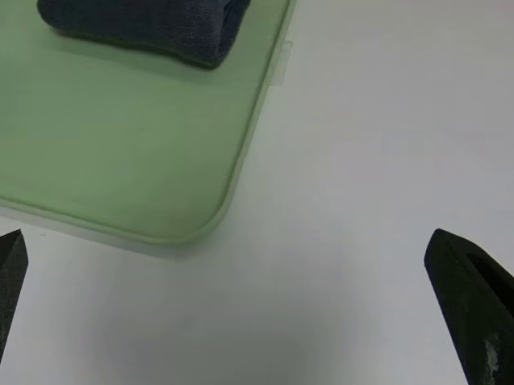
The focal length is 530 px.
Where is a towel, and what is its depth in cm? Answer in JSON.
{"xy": [173, 14], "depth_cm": 26.7}
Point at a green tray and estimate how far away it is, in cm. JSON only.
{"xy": [98, 142], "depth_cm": 29.8}
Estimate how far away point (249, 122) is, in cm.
28.3
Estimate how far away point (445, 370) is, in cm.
23.2
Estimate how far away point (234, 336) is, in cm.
25.4
